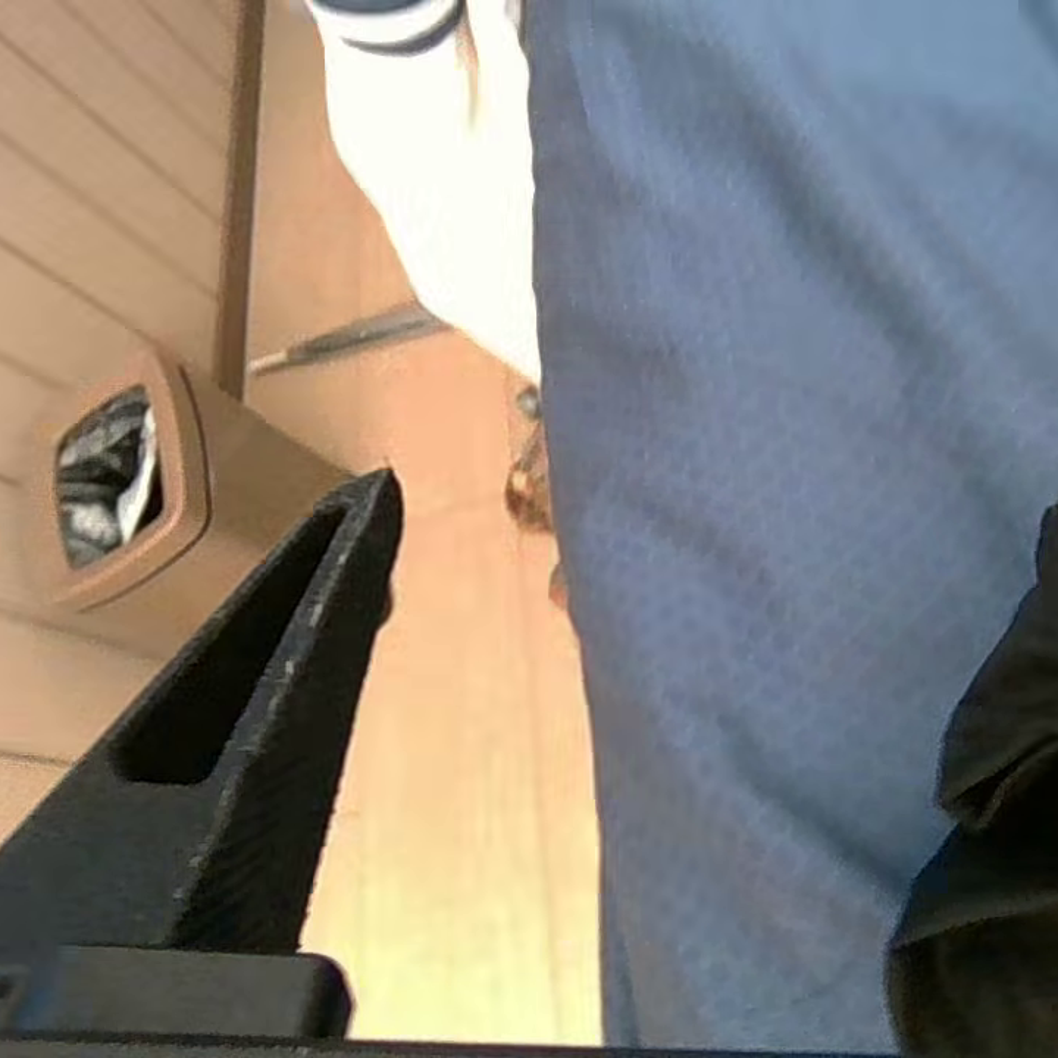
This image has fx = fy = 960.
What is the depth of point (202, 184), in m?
1.383
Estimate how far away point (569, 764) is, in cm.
97.1
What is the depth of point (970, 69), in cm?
29.6
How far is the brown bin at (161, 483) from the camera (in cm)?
92.2
